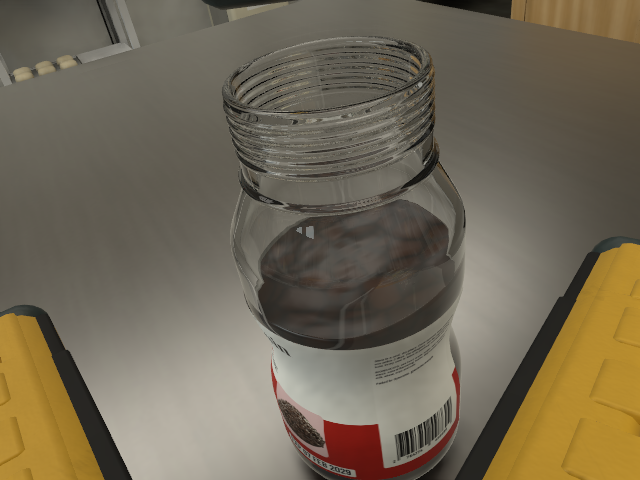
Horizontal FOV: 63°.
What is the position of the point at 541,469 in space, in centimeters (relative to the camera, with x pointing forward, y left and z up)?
(6.1, -2.6, -2.7)

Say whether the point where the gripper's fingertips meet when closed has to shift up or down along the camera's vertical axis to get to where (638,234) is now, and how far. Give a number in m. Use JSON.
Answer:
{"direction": "up", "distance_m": 0.023}

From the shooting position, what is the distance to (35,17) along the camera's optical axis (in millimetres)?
3156

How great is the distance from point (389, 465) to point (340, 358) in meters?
0.064

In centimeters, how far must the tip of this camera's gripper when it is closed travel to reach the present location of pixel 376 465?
10.6

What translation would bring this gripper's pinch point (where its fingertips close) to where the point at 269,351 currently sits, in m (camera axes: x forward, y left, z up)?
(0.165, 0.027, -0.041)

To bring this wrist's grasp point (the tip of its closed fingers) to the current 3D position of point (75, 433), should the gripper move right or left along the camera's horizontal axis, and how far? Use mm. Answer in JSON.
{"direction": "left", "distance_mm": 36}

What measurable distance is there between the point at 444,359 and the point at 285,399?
6.3cm

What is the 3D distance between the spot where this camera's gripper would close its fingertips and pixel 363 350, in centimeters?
4.5

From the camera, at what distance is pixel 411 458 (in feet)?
0.651

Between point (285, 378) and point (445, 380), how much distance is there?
2.36 inches

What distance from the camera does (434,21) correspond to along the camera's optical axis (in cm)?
72.4

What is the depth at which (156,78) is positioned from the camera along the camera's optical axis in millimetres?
696

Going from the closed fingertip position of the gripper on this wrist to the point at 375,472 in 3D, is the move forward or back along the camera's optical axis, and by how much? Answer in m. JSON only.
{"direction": "forward", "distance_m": 0.083}

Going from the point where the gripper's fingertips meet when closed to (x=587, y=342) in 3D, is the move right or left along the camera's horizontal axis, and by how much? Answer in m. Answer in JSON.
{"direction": "right", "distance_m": 0.041}

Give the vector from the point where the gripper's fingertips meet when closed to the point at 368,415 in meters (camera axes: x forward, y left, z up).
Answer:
(0.066, -0.018, -0.042)

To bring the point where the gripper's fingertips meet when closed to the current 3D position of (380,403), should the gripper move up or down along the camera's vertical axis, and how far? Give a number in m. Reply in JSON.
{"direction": "down", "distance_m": 0.037}

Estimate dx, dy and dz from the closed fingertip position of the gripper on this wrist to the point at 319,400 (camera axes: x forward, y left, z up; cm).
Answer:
(6.9, -0.1, -3.8)

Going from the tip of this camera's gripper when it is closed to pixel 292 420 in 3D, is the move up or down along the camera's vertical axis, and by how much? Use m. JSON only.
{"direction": "down", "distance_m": 0.051}

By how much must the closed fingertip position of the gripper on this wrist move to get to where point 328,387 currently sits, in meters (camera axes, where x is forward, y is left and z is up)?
(0.062, -0.004, -0.031)
